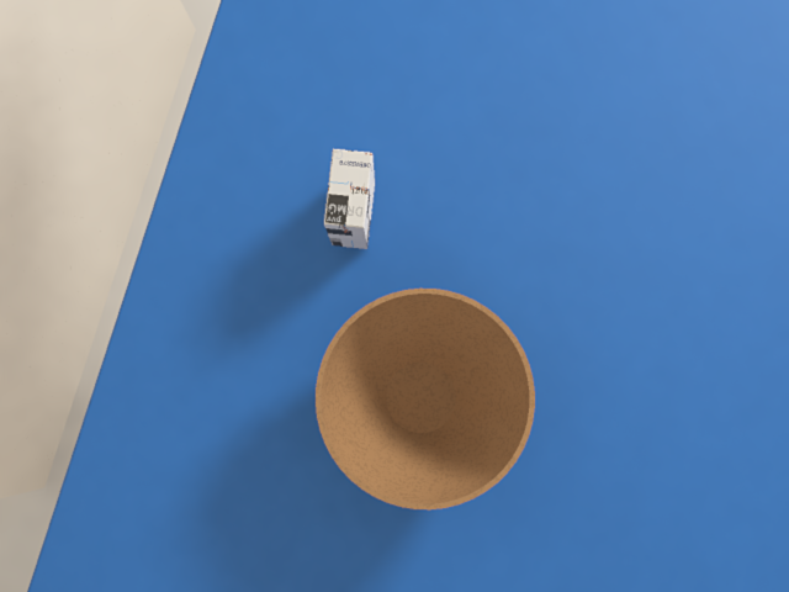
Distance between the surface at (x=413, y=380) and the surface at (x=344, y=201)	133 mm
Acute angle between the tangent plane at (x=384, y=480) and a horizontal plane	68°
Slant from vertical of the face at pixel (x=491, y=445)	28°
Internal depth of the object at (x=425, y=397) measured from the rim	67 mm
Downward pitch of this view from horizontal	82°
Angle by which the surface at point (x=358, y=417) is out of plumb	36°
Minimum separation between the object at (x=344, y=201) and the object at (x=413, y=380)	43 mm
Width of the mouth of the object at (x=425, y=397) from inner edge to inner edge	123 mm
